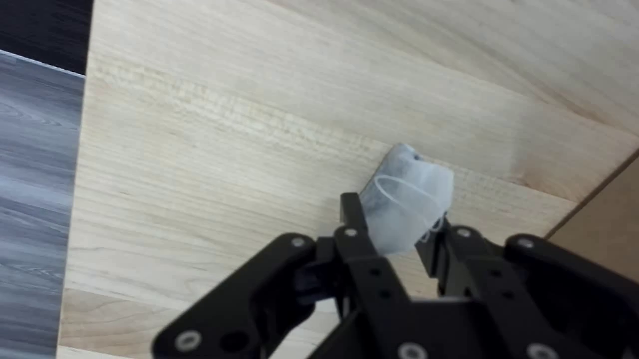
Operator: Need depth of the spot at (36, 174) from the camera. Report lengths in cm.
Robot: Somewhere near 107 centimeters.
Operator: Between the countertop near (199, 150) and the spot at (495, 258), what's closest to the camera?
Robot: The spot at (495, 258) is nearer the lens.
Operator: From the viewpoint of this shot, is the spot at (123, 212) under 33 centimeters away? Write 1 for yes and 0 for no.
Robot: 1
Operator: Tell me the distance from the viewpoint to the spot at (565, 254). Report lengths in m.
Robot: It's 0.12 meters away.
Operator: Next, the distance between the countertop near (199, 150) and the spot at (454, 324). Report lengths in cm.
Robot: Looks like 13 centimeters.
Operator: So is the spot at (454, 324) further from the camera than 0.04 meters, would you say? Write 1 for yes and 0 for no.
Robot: 1
